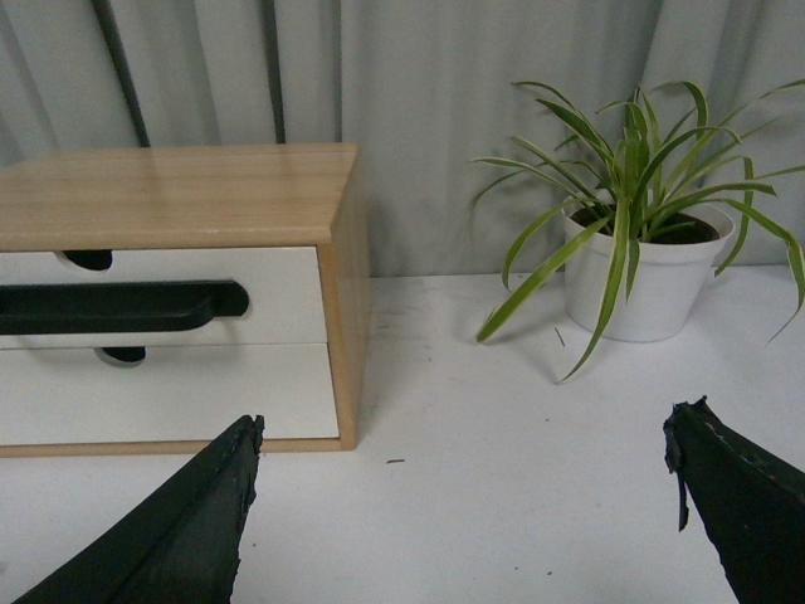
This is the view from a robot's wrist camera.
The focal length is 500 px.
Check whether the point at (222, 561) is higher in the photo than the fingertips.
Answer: No.
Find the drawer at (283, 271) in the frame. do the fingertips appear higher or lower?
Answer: In the frame, the fingertips appear lower than the drawer at (283, 271).
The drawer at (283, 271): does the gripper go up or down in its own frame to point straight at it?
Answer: You'd move down.
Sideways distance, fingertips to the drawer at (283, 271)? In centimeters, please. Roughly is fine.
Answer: Just about 9 cm left.
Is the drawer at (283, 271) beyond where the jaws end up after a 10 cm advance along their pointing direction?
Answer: yes
